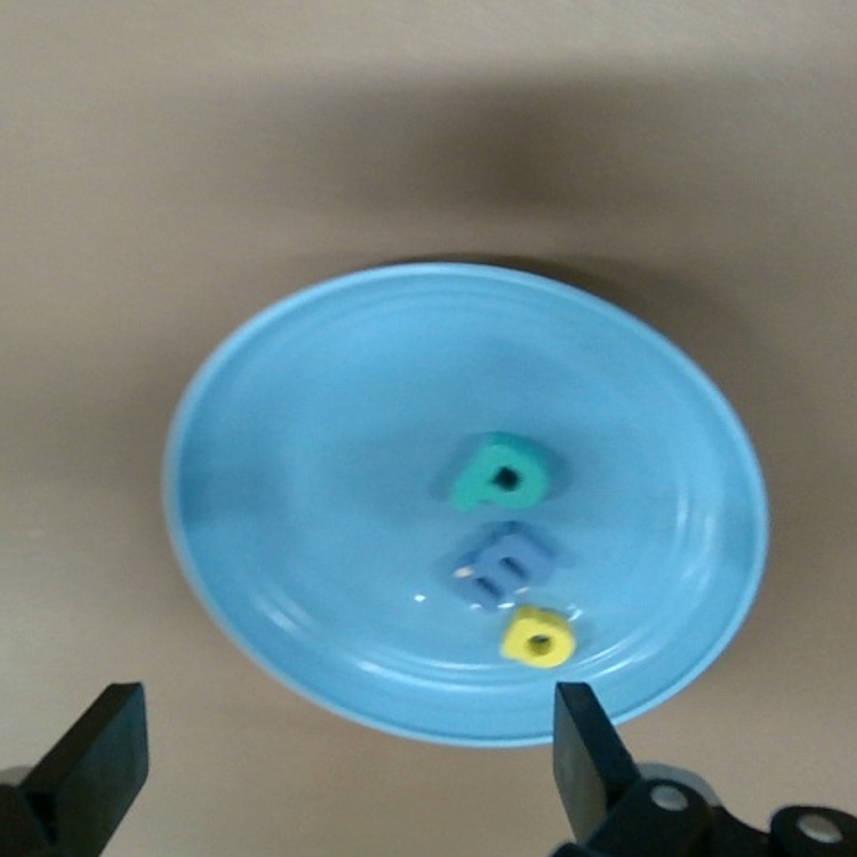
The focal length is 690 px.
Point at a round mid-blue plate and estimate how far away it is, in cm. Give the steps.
Location: (284, 409)
Edge pixels: (165, 505), (766, 505)
Size in pixels = 766 - 165 = 601 px
Actual size: about 19.3 cm
Distance from the camera = focal length * actual size / size in pixels = 690 * 19.3 / 601 = 22.2 cm
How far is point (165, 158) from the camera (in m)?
0.209
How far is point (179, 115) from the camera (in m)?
0.202
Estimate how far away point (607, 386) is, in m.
0.212
